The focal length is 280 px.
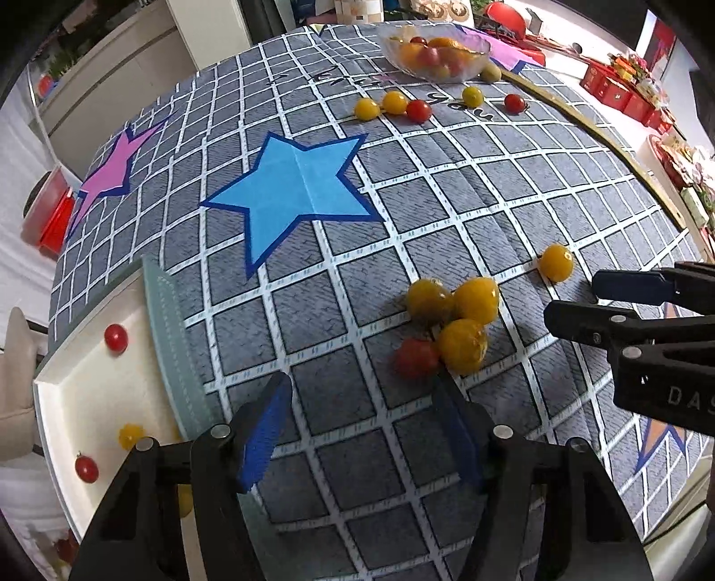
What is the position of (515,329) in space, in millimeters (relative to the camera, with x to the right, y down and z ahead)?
(83, 13, 130)

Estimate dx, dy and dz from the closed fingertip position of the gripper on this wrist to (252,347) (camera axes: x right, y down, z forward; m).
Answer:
(-0.057, -0.012, 0.008)

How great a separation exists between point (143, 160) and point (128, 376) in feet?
0.839

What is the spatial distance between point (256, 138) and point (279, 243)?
0.400ft

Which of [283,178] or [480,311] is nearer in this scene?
[480,311]

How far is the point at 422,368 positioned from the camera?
115 mm

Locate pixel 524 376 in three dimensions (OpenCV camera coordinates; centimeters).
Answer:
(8.6, 3.7, 12.2)

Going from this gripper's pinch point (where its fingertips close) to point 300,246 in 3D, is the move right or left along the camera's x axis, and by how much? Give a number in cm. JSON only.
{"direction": "left", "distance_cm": 3.4}

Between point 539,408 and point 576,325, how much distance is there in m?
0.049

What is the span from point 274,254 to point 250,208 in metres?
0.045

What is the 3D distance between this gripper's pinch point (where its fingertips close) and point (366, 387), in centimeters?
0.6

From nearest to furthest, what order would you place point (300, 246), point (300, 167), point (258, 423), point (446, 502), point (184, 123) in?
point (258, 423) < point (446, 502) < point (300, 246) < point (300, 167) < point (184, 123)

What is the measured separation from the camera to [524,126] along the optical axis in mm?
184

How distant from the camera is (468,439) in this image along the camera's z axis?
0.071m

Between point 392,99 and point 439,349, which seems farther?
point 392,99

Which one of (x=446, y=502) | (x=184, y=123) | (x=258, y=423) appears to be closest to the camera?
(x=258, y=423)

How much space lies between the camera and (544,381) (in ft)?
0.392

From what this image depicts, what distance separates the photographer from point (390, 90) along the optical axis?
20.5 cm

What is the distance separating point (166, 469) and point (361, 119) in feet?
0.812

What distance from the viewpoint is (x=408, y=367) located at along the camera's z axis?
117 millimetres

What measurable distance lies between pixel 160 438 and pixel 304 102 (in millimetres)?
295

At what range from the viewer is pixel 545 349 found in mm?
125

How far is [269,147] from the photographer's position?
18.9cm

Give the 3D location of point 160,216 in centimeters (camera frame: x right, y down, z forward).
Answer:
(-16.8, -7.4, 17.8)

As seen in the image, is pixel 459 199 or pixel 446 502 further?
pixel 459 199

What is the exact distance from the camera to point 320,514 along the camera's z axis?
0.108m

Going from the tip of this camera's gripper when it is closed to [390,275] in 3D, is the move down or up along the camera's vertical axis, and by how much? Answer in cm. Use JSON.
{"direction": "up", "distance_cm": 5.0}
